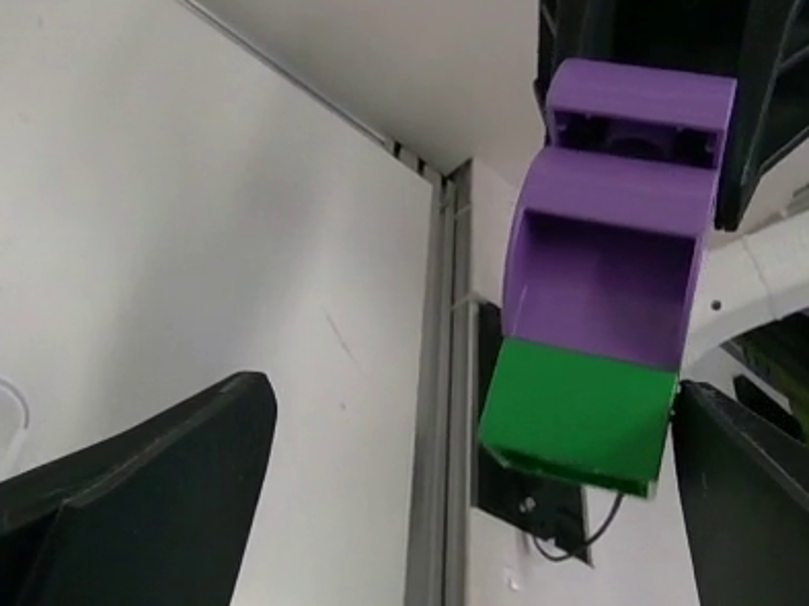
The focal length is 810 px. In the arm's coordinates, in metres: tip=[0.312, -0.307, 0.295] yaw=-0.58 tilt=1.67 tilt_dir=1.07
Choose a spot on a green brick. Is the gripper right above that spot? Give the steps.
Green brick: pixel (575, 413)
Spot straight below the gripper: (464, 397)
Gap right in the picture: about 0.010 m
Gap up in the picture: about -0.009 m
Picture right, in the arm's axes = (cos(yaw), sin(yaw)) = (cos(-0.58), sin(-0.58)) = (0.836, -0.548)
Picture up, in the arm's axes = (-sin(yaw), cos(yaw)) = (0.548, 0.836)
Move = gap right * picture right + gap up * picture up = 0.010 * (0.836, -0.548) + (-0.009) * (0.548, 0.836) = (0.003, -0.013) m
New position = tip + move = (0.312, -0.307) + (0.003, -0.013) = (0.315, -0.320) m
Length of the move = sqrt(0.003^2 + (-0.013)^2) = 0.013 m
Lined up (within 0.02 m)? 0.013 < 0.02, so yes
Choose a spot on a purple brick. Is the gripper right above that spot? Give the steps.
Purple brick: pixel (610, 270)
Spot straight below the gripper: (464, 397)
Gap right in the picture: about 0.004 m
Gap up in the picture: about 0.011 m
Picture right, in the arm's axes = (cos(yaw), sin(yaw)) = (cos(-0.58), sin(-0.58)) = (0.836, -0.548)
Picture up, in the arm's axes = (-sin(yaw), cos(yaw)) = (0.548, 0.836)
Move = gap right * picture right + gap up * picture up = 0.004 * (0.836, -0.548) + 0.011 * (0.548, 0.836) = (0.009, 0.007) m
New position = tip + move = (0.312, -0.307) + (0.009, 0.007) = (0.321, -0.300) m
Length of the move = sqrt(0.009^2 + 0.007^2) = 0.011 m
Lined up (within 0.02 m)? 0.011 < 0.02, so yes
